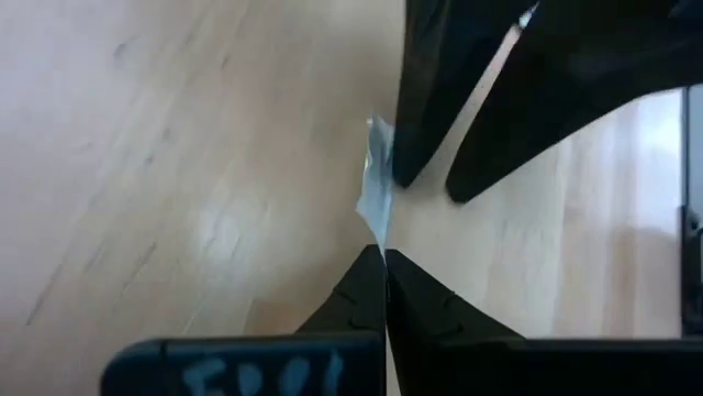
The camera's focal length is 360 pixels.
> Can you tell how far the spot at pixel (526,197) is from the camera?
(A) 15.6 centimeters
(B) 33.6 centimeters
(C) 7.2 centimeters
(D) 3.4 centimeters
A
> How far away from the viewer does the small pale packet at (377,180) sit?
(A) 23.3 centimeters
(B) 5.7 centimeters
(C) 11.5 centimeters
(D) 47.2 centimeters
C
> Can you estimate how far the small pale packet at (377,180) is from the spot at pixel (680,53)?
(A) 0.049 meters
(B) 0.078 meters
B
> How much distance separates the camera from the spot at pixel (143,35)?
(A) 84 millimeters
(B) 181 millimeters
A
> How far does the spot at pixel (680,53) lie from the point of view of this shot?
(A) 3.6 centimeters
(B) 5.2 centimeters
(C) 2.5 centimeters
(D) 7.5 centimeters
D
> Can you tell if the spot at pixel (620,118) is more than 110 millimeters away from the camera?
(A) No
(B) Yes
B
